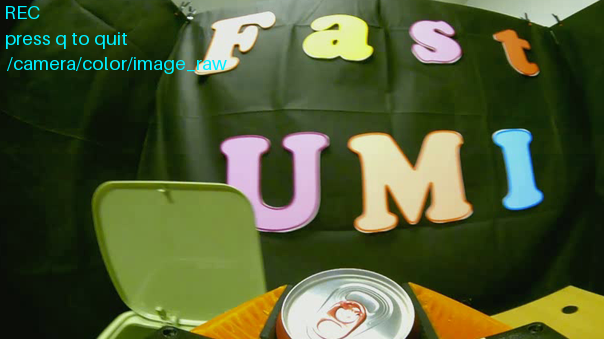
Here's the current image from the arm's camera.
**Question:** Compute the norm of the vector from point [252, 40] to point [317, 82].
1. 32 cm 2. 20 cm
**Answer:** 1.

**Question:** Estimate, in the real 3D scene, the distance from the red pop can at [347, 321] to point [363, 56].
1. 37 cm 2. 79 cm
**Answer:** 2.

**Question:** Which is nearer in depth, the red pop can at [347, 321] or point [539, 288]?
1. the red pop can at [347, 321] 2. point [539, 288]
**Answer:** 1.

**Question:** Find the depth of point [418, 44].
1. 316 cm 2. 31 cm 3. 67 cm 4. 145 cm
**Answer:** 3.

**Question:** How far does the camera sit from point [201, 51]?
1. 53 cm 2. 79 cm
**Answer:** 2.

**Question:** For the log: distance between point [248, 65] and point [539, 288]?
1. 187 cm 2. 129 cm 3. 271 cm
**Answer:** 2.

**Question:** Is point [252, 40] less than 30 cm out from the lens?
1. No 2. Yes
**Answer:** 1.

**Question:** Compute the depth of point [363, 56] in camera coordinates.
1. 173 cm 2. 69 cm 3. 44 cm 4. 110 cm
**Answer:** 2.

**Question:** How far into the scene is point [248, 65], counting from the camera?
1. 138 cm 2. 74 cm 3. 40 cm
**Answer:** 2.

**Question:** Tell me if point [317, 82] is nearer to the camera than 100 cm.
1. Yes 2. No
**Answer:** 1.

